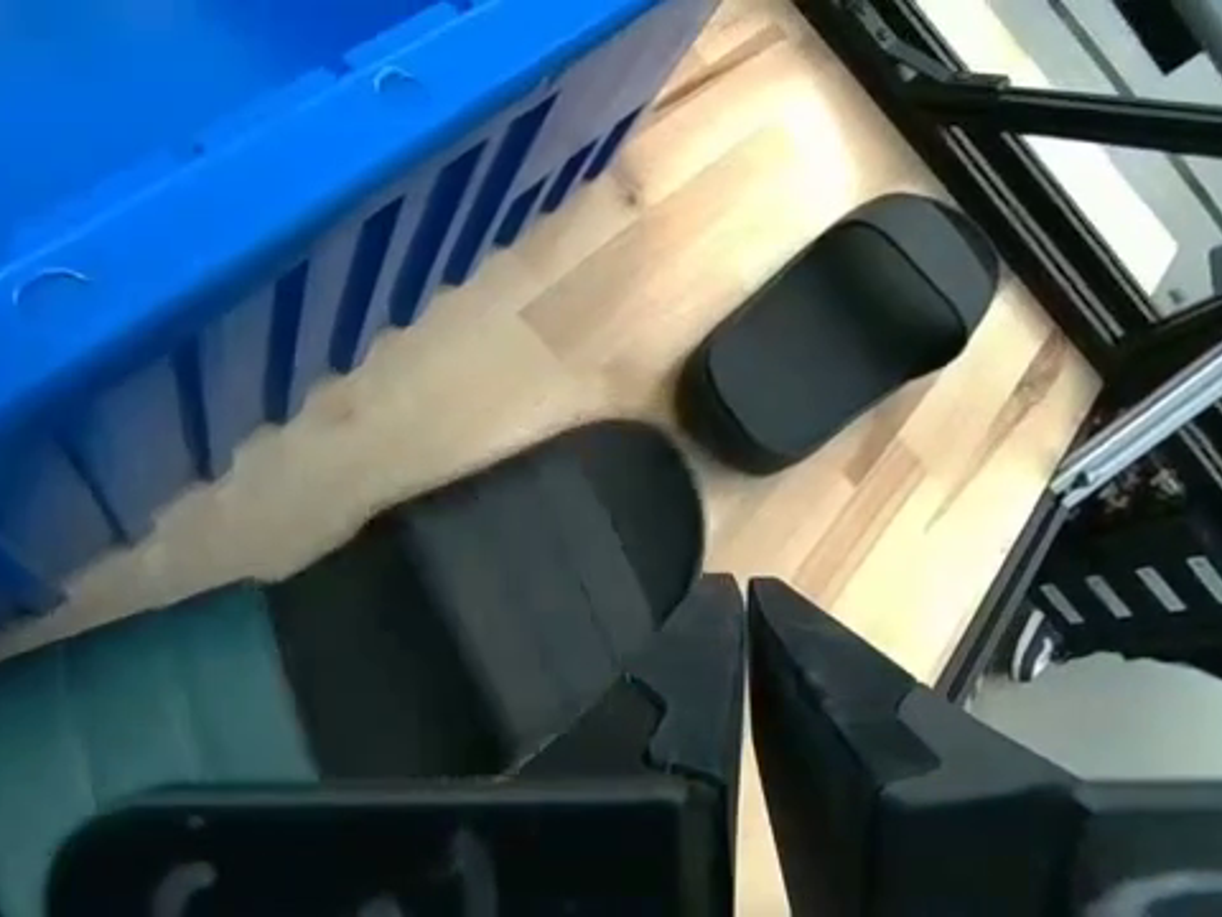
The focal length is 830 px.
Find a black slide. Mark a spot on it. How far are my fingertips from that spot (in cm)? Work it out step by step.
Where the fingertips would meet: pixel (746, 611), depth ≈ 11.0 cm
Black slide: pixel (861, 317), depth ≈ 42.5 cm
Ahead = object depth − fingertip depth = 42.5 − 11.0 = 31.5 cm
Right of the fingertips ≈ 8.9 cm
Down from the fingertips ≈ -9.6 cm
Total distance = √(ahead² + right² + down²) = √(31.5² + 8.9² + (-9.6)²) = 34.1 cm
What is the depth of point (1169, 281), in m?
0.583
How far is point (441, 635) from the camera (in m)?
0.235
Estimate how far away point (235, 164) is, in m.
0.126
